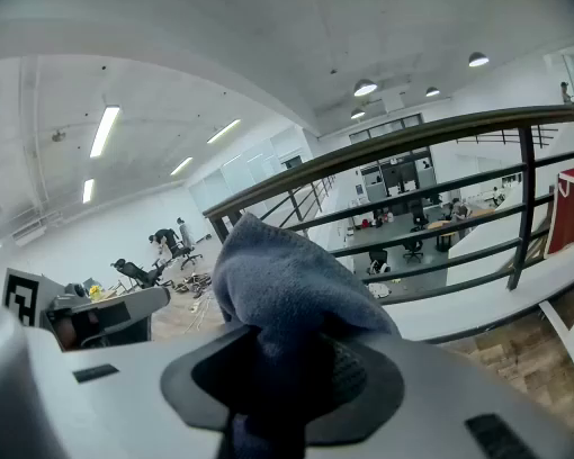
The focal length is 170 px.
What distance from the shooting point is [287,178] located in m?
0.710

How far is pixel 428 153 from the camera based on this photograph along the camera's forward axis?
21.814 ft

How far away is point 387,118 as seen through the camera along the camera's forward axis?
627.2 cm

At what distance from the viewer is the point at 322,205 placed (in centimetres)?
400.5

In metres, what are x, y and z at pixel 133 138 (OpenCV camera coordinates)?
(-4.349, -2.660, 3.523)

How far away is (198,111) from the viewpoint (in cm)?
415.2

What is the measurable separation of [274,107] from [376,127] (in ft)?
22.696

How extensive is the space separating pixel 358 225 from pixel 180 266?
8203 millimetres

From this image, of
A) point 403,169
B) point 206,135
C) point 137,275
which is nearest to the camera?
point 137,275

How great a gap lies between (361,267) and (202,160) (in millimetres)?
7707

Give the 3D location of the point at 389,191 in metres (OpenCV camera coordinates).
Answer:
(5.228, -1.941, 7.915)

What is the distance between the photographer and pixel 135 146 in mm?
3894

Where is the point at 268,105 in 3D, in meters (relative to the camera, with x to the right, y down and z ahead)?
(-0.286, -2.038, 2.445)

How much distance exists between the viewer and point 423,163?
6.900 m

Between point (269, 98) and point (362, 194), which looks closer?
point (269, 98)

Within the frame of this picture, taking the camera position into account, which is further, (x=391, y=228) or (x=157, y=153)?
(x=391, y=228)

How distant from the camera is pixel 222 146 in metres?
6.179

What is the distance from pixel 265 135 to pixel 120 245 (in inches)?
251.43

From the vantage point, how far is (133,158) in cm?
429.2

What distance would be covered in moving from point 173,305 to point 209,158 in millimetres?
6306

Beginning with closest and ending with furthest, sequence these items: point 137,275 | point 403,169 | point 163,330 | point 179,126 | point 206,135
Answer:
point 163,330 → point 137,275 → point 179,126 → point 206,135 → point 403,169

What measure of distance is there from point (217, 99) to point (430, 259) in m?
8.131

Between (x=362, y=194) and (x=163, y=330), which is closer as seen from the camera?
(x=163, y=330)
